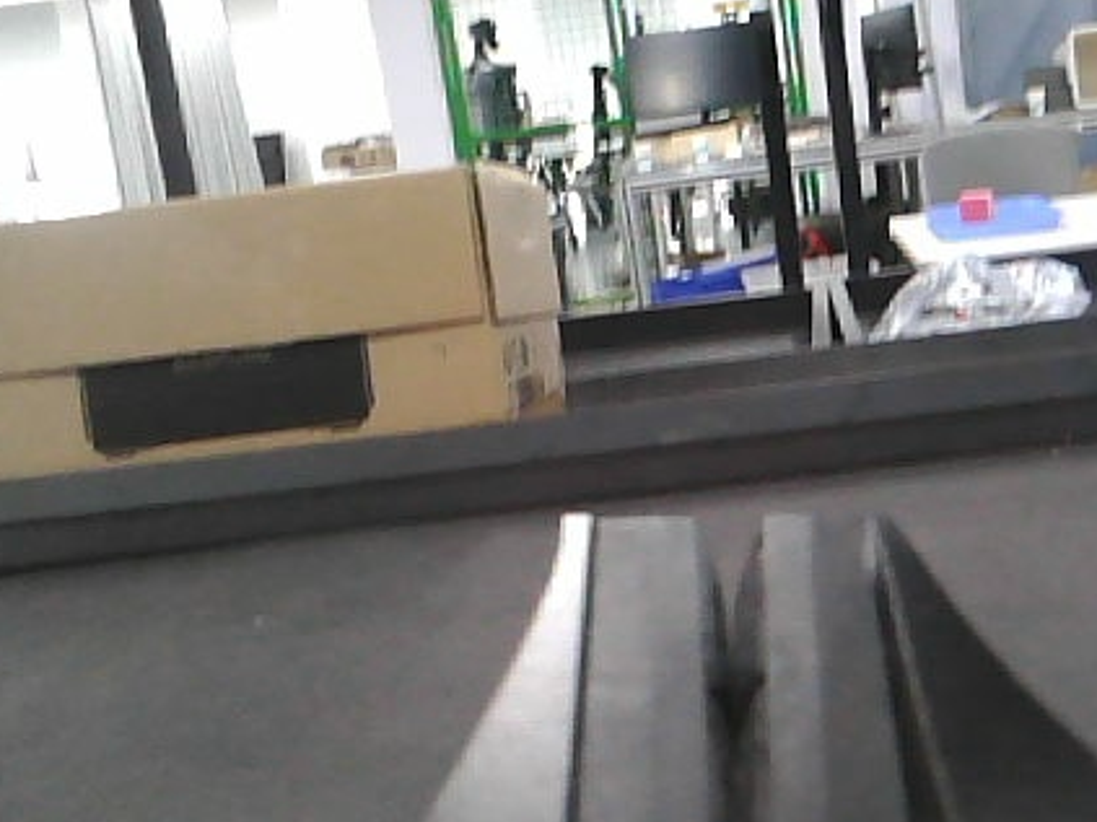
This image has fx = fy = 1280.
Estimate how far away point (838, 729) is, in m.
0.085
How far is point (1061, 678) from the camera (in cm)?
69.0
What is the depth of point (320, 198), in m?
1.078
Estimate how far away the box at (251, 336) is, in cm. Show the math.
Physical size ≈ 22.0 cm
Opposite edges: (235, 197), (265, 446)
Size in pixels = sqrt((265 - 235)^2 + (446 - 197)^2) = 251 px
Distance from the camera = focal length * physical size / size in pixels = 1280 * 22.0 / 251 = 112.2 cm
